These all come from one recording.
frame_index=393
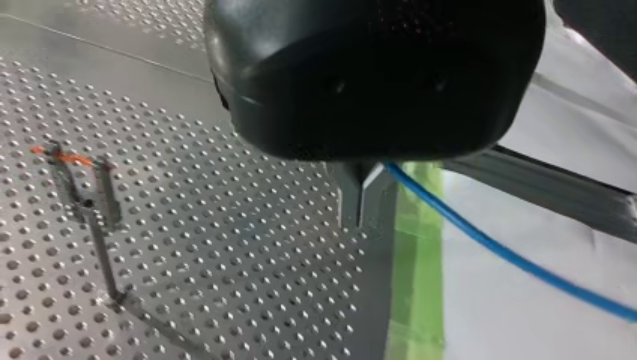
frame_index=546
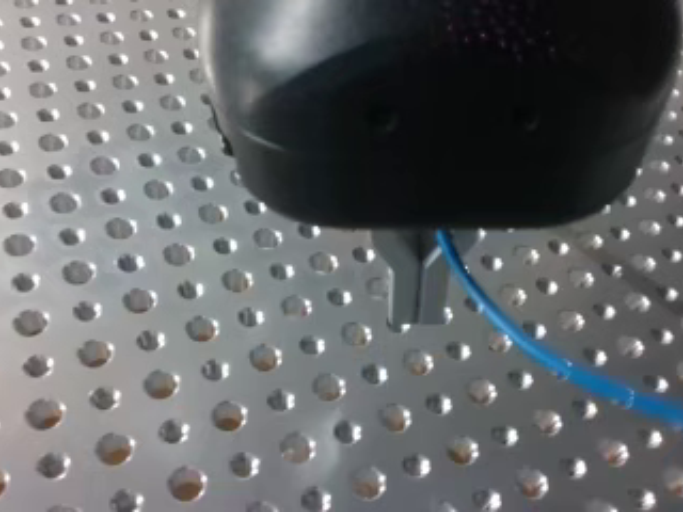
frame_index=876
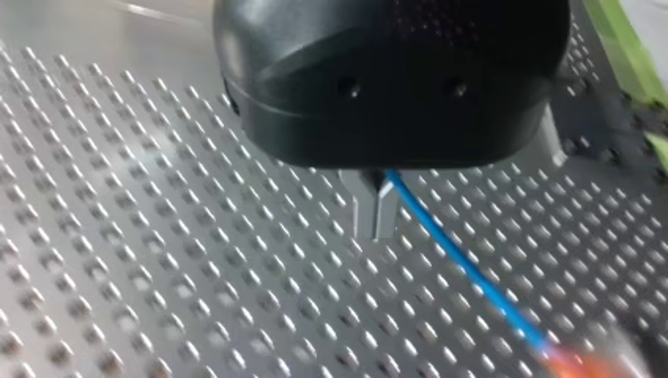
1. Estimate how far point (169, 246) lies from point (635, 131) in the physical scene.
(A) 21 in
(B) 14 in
(B)
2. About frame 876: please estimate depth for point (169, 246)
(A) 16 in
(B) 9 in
(B)
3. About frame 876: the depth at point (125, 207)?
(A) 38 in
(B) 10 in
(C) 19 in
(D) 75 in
(B)
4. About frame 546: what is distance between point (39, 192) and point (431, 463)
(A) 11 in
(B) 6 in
(B)
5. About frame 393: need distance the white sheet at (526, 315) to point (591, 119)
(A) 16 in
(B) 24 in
(A)
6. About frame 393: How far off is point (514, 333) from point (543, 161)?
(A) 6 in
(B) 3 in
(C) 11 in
(C)
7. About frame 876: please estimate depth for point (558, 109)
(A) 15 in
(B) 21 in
(A)
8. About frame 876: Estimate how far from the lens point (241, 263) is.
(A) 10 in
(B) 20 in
(A)
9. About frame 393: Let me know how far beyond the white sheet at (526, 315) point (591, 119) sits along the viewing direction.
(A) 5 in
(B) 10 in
(B)
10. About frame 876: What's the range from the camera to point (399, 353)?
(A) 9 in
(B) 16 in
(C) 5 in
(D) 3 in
(A)
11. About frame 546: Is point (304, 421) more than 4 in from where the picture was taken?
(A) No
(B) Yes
(B)
